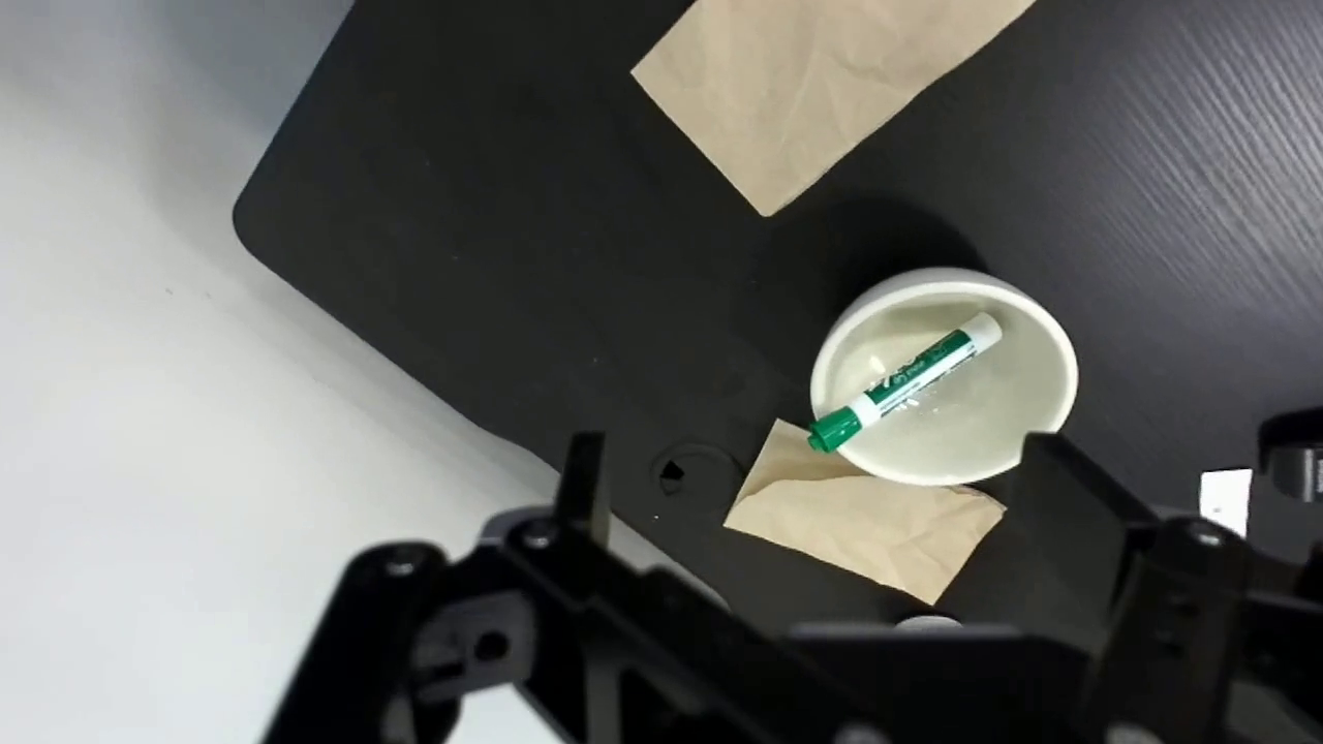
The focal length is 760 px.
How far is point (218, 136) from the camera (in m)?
0.529
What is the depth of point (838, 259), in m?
0.424
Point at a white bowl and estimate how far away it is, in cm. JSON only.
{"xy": [944, 442], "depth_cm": 43.5}
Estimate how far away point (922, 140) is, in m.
0.379
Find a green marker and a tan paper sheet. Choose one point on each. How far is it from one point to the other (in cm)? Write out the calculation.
Green marker: at (972, 339), depth ≈ 40.1 cm
Tan paper sheet: at (778, 75), depth ≈ 37.2 cm
Difference in the image plane ≈ 16.7 cm
Depth difference = 40.1 - 37.2 = 2.9 cm
Total distance = sqrt(difference in the image plane^2 + depth difference^2) = sqrt(16.7^2 + 2.9^2) = 16.9 cm
